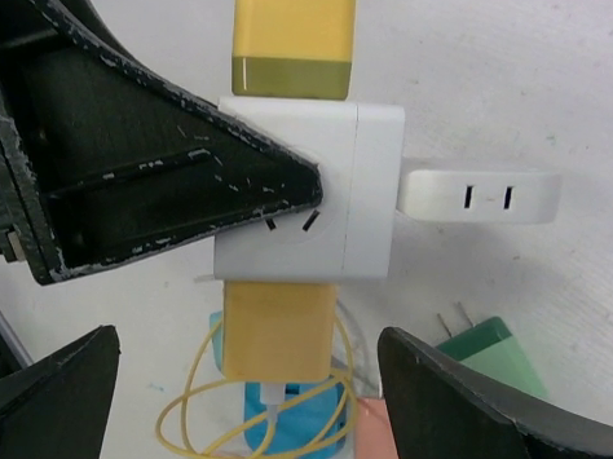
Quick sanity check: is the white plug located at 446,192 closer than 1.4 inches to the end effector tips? No.
